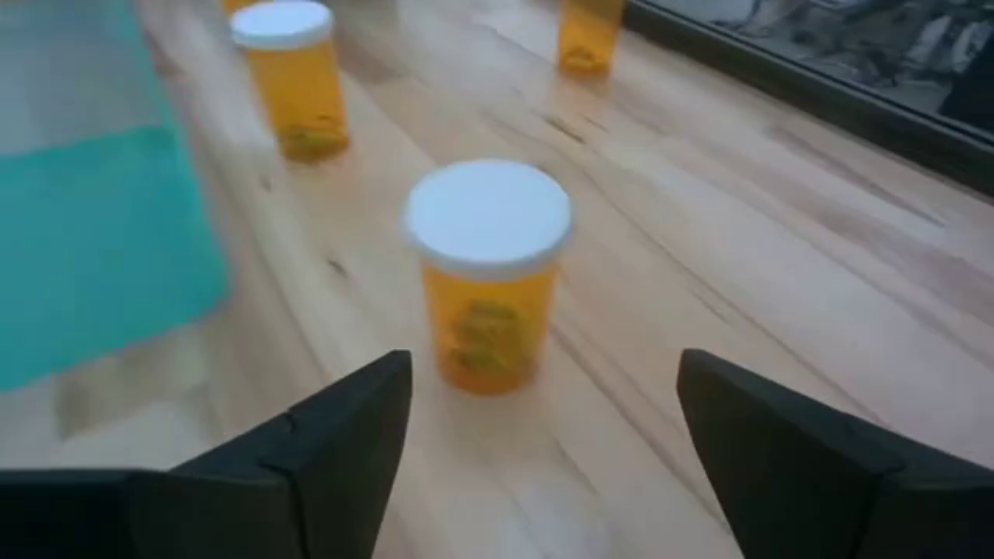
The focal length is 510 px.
Input: Estimate the distance from the camera to the white cap @ (x=488, y=218). I need it in cm. Format: JSON
Output: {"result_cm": 13.7}
Input: How wide is the white cap @ (x=488, y=218), for grasping purposes? I need it in cm. Format: JSON
Output: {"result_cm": 4.5}
